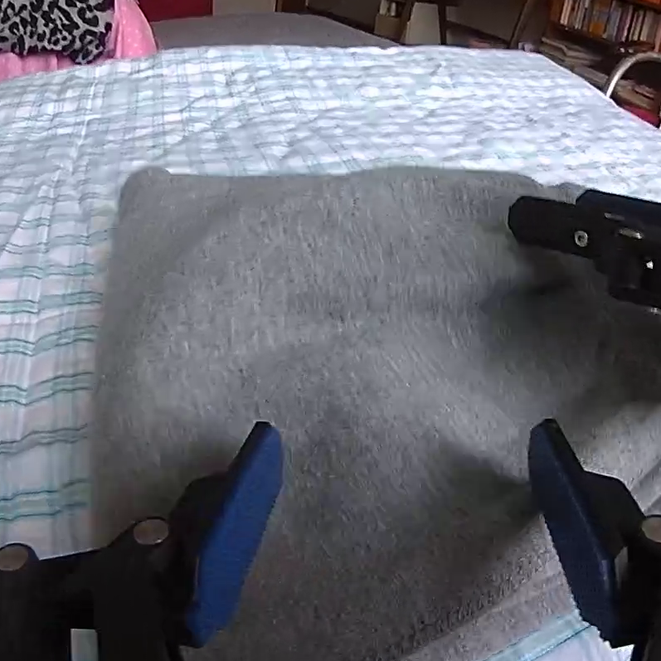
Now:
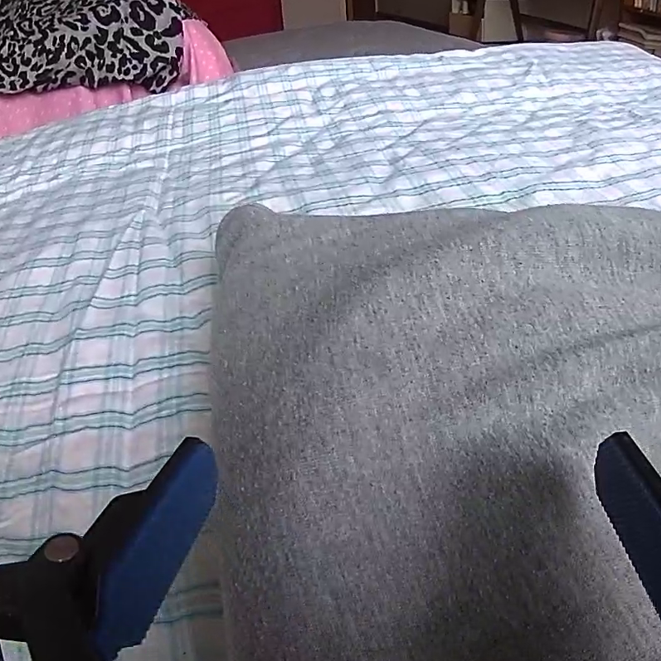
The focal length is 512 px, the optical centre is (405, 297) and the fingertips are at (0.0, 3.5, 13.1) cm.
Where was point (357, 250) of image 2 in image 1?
[237, 204]
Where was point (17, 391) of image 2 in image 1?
out of view
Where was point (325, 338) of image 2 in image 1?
[197, 276]
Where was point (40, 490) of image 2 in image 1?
out of view
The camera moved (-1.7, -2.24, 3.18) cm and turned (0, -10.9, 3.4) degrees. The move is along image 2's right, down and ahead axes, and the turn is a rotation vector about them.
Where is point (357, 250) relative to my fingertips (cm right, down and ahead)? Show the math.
Same point in image 1: (237, 204)
Lens distortion: too large to triangulate
Estimated depth ≈ 20.3 cm
Right of the camera = (x - centre x) · depth / focal length = (357 - 405) · 20.3 / 512 = -1.9 cm
Down from the camera = (y - centre y) · depth / focal length = (250 - 297) · 20.3 / 512 = -1.9 cm
From the fingertips = (right, down, depth) - fingertips = (-1.9, -1.9, 20.3) - (0.0, 3.5, 13.1) = (-1.9, -5.4, 7.2) cm
Between the fingers? no
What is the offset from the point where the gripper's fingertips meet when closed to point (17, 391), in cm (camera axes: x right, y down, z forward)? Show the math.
Same point in image 1: out of view, so can't triangulate
Estimated depth ≈ 21.8 cm
Right of the camera ≈ -21.3 cm
Down from the camera ≈ 5.2 cm
From the fingertips = (right, down, depth) - fingertips = (-21.3, 5.2, 21.8) - (0.0, 3.5, 13.1) = (-21.3, 1.7, 8.7) cm
Between the fingers? no
